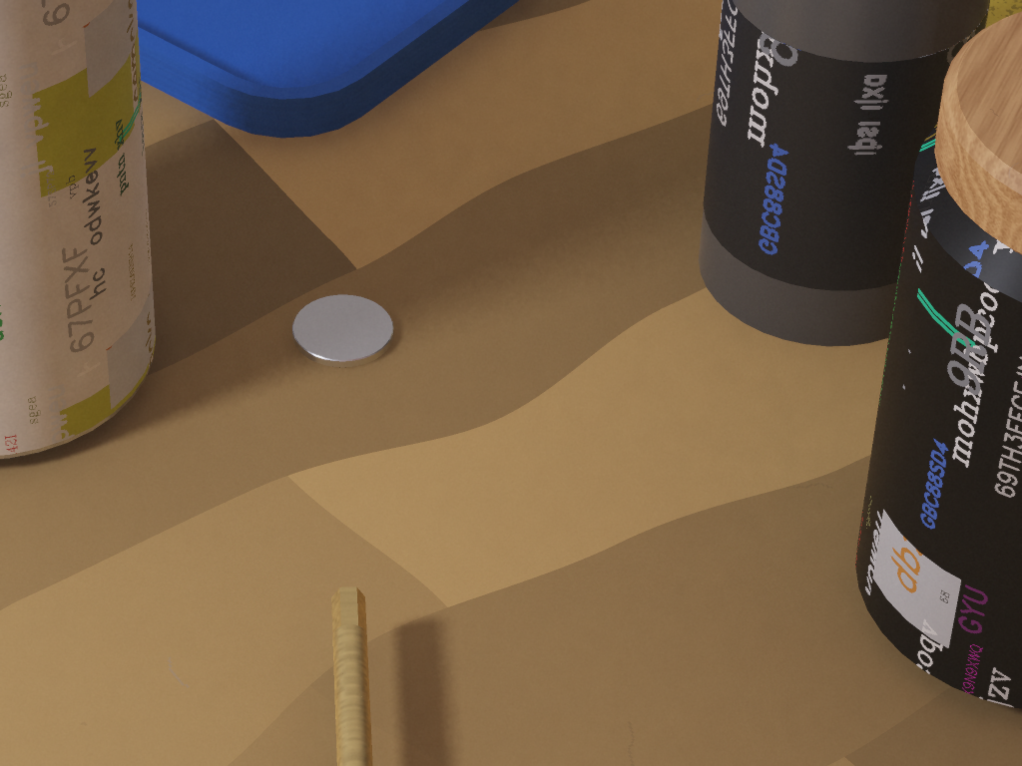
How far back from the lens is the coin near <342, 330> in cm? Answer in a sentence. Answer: It's 63.7 cm away.
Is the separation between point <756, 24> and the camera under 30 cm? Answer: nope
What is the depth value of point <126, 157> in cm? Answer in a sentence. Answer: I'd estimate 58.1 cm.
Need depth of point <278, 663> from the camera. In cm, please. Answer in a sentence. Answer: It's 57.2 cm away.
